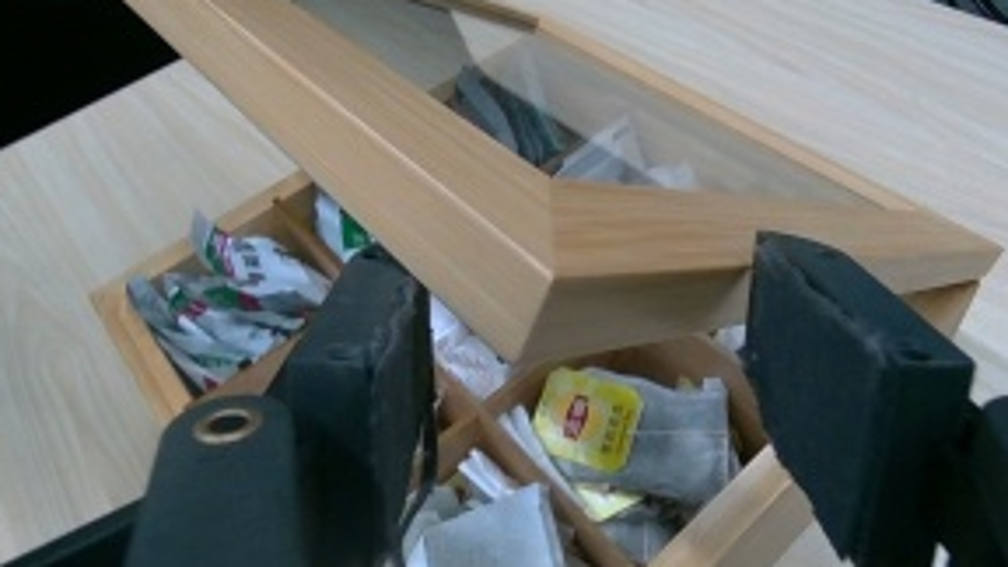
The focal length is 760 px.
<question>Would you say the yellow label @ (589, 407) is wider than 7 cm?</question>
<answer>no</answer>
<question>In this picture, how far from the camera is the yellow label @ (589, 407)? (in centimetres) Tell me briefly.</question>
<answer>Looks like 24.6 cm.</answer>
